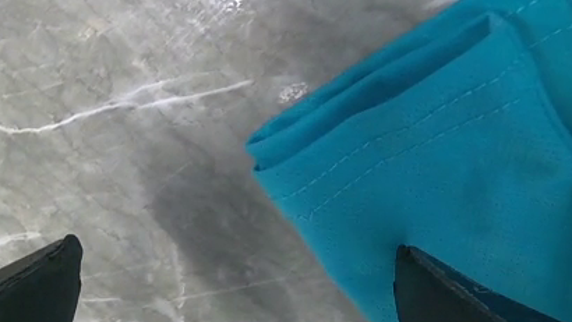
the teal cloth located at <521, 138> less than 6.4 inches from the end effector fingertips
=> yep
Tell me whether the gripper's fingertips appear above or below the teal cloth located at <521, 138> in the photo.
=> below
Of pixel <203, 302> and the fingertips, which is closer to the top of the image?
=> the fingertips
